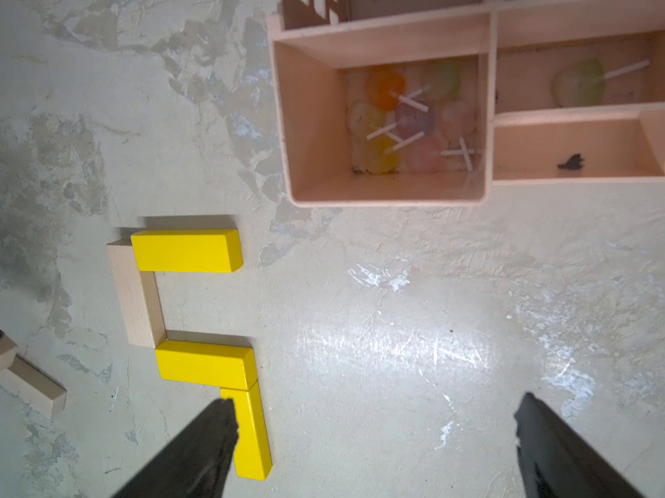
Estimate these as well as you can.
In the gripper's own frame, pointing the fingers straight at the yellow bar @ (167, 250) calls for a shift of 17.1 centimetres to the left and 4.5 centimetres down.
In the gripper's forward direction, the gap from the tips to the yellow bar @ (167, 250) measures 17.6 centimetres.
